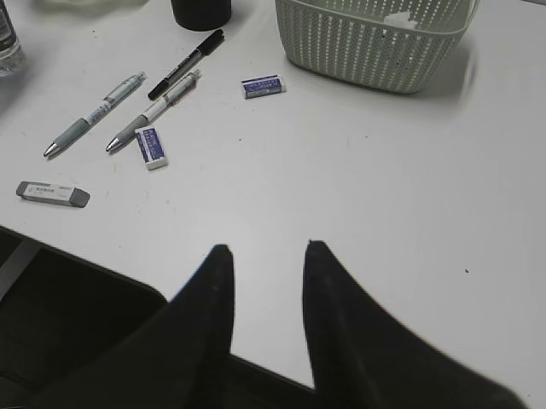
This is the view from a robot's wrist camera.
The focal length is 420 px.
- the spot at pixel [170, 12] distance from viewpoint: 55.5 centimetres
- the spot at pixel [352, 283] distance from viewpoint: 9.6 centimetres
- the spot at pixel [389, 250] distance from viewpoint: 36.0 centimetres
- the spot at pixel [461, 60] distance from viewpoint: 50.5 centimetres
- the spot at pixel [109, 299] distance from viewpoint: 101.9 centimetres
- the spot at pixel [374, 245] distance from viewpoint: 36.2 centimetres
